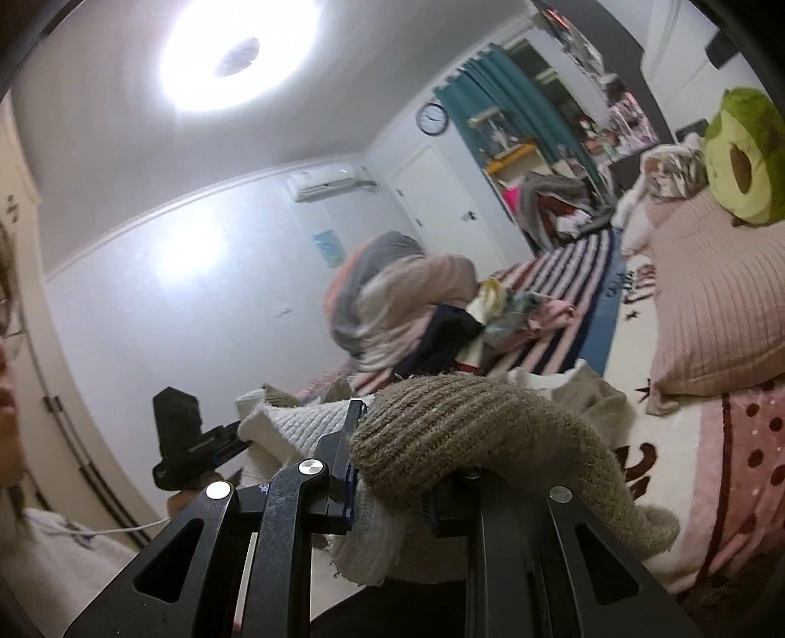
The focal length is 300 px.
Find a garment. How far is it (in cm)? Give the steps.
Location: (451, 329)
Endpoints: (421, 338), (454, 362)
Apparent size = sqrt((454 - 421)^2 + (362 - 338)^2) = 41 px
Real size ≈ 9.2 cm
Distance from the camera = focal length * real size / apparent size = 300 * 9.2 / 41 = 67.3 cm
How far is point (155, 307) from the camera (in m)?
1.960
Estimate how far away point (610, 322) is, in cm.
45.8
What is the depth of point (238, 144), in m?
2.145
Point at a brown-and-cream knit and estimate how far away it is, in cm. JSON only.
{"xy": [423, 428], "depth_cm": 7.7}
